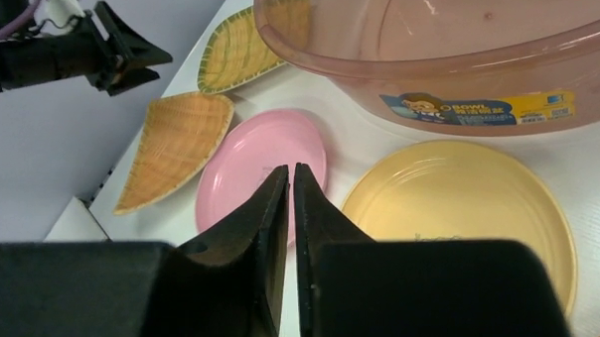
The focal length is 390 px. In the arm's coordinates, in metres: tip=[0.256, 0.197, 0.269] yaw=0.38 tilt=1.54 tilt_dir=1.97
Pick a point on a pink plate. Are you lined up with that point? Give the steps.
Pink plate: at (276, 139)
Spot straight below the gripper: (465, 302)
Gap right in the picture ~ -0.181 m
Gap up in the picture ~ 0.221 m
Picture right, in the arm's axes = (cos(yaw), sin(yaw)) = (cos(0.38), sin(0.38)) = (0.929, 0.371)
Picture up, in the arm's axes = (-sin(yaw), cos(yaw)) = (-0.371, 0.929)
Move = gap right * picture right + gap up * picture up = -0.181 * (0.929, 0.371) + 0.221 * (-0.371, 0.929) = (-0.250, 0.138) m
Target = tip + move = (0.256, 0.197) + (-0.250, 0.138) = (0.006, 0.335) m
Distance to move = sqrt((-0.250)**2 + 0.138**2) = 0.286 m
Lined up (within 0.02 m)? 0.286 >= 0.02, so no
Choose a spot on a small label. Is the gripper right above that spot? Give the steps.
Small label: at (549, 105)
Spot straight below the gripper: (465, 302)
Gap right in the picture ~ 0.107 m
Gap up in the picture ~ 0.103 m
Picture right, in the arm's axes = (cos(yaw), sin(yaw)) = (cos(0.38), sin(0.38)) = (0.929, 0.371)
Picture up, in the arm's axes = (-sin(yaw), cos(yaw)) = (-0.371, 0.929)
Move = gap right * picture right + gap up * picture up = 0.107 * (0.929, 0.371) + 0.103 * (-0.371, 0.929) = (0.061, 0.135) m
Target = tip + move = (0.256, 0.197) + (0.061, 0.135) = (0.317, 0.332) m
Distance to move = sqrt(0.061**2 + 0.135**2) = 0.148 m
Lined up (within 0.02 m)? 0.148 >= 0.02, so no
